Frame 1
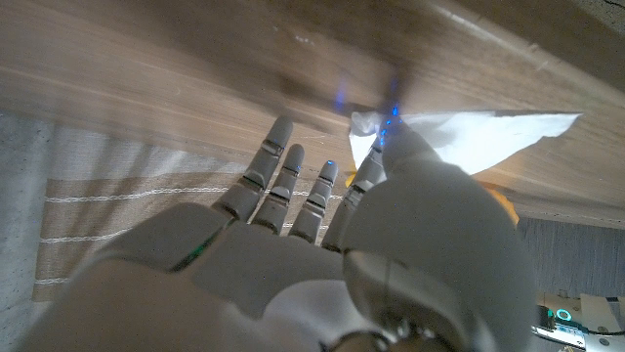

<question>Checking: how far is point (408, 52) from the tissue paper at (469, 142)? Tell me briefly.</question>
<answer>99 mm or so.</answer>
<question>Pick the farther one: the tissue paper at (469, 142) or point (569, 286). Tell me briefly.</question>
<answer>point (569, 286)</answer>
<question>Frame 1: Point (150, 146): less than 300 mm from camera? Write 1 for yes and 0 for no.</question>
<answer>0</answer>
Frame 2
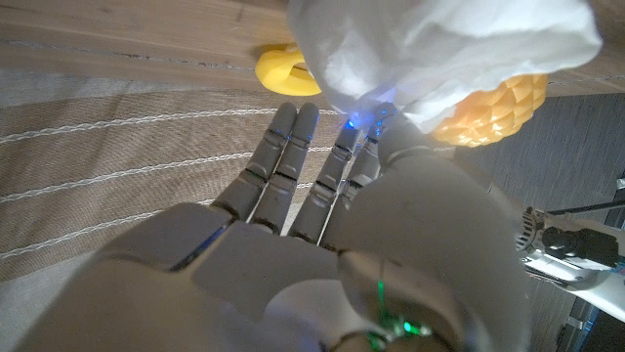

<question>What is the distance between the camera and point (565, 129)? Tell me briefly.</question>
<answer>About 1467 mm from the camera.</answer>
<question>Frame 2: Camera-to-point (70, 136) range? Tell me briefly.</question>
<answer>The camera is 464 mm from point (70, 136).</answer>
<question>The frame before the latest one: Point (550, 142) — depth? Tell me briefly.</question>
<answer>Around 137 mm.</answer>
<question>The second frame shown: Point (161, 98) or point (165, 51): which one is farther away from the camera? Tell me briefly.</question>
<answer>Looks like point (161, 98).</answer>
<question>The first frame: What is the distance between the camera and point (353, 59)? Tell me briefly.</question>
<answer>Depth: 96 mm.</answer>
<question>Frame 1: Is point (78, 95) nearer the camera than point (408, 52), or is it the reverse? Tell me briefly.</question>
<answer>Going with point (408, 52).</answer>
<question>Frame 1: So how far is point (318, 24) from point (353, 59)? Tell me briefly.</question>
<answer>They're about 21 mm apart.</answer>
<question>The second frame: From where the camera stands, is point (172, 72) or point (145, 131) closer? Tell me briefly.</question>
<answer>point (172, 72)</answer>
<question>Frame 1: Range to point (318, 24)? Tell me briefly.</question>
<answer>I'd estimate 82 mm.</answer>
